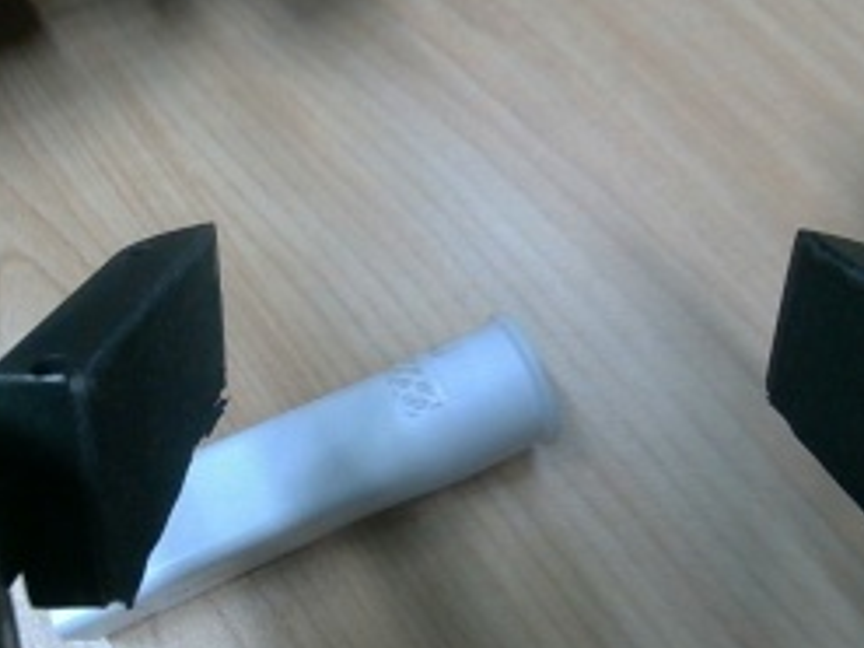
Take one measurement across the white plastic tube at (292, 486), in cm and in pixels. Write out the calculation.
Real size ~ 2.1 cm
Opposite edges: (265, 424), (315, 536)
Size in pixels = sqrt((315 - 265)**2 + (536 - 424)**2) = 123 px
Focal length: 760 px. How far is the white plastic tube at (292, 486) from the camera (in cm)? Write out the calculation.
Distance from the camera = focal length * real size / size in pixels = 760 * 2.1 / 123 = 13.0 cm
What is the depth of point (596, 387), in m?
0.159
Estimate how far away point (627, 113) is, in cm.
19.5
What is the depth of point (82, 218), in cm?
17.5
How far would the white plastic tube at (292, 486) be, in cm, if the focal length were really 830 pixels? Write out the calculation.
Distance from the camera = focal length * real size / size in pixels = 830 * 2.1 / 123 = 14.2 cm
